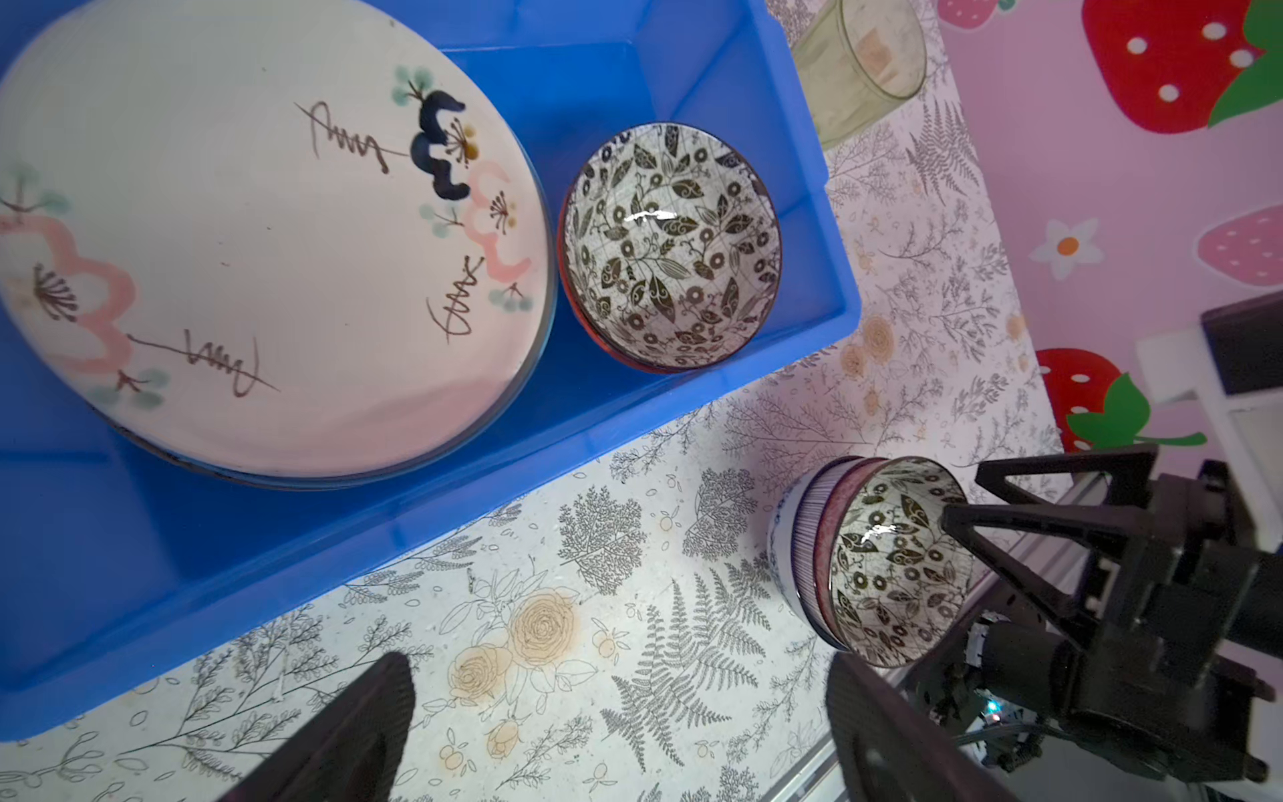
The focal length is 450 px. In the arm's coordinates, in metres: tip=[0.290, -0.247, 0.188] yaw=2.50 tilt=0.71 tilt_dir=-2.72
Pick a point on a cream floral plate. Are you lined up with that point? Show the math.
Cream floral plate: pixel (278, 277)
Going straight down, the gripper lands at: (496, 559)
Gap right in the picture ≈ -0.103 m
Gap up in the picture ≈ 0.125 m
Picture right, in the arm's axes = (cos(yaw), sin(yaw)) = (cos(2.50), sin(2.50)) = (-0.801, 0.598)
Picture up, in the arm's axes = (-sin(yaw), cos(yaw)) = (-0.598, -0.801)
Move = gap right × picture right + gap up × picture up = -0.103 × (-0.801, 0.598) + 0.125 × (-0.598, -0.801) = (0.008, -0.162) m
Goal = tip + move = (0.290, -0.247) + (0.008, -0.162) = (0.298, -0.409) m
Length of the move = √(0.008² + (-0.162)²) = 0.162 m
Lined up (within 0.02 m)? 0.162 ≥ 0.02, so no
